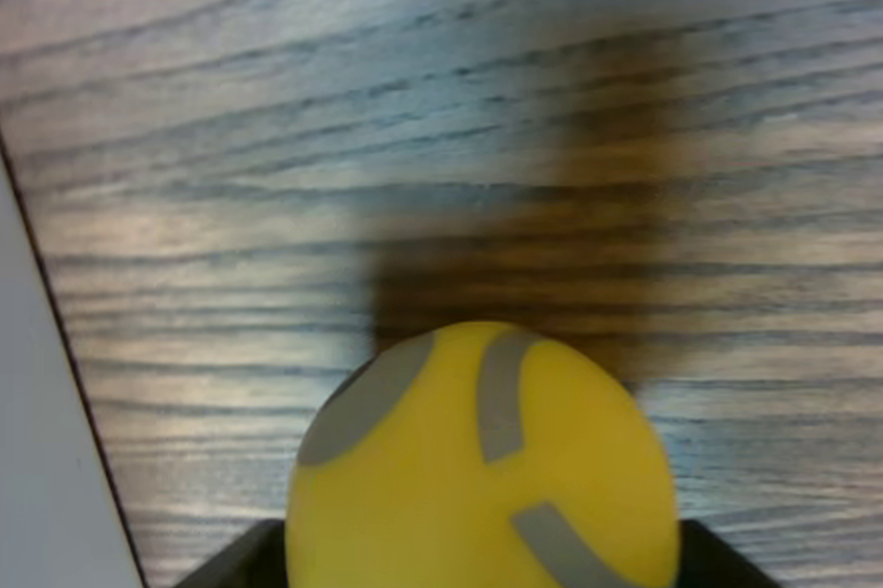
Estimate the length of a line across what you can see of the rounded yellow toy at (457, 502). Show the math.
Physical span ≈ 5.0 cm
Endpoints: (289, 502), (673, 502)
Span in the image = 673 − 289 = 384 px
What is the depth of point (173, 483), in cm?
13.9
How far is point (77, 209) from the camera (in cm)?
11.5
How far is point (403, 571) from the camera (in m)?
0.072
